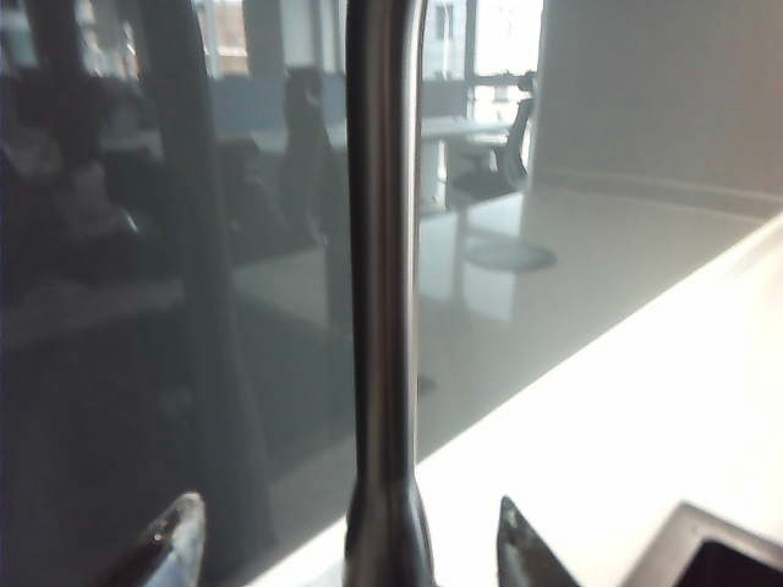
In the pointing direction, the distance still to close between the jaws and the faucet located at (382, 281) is 106 mm.
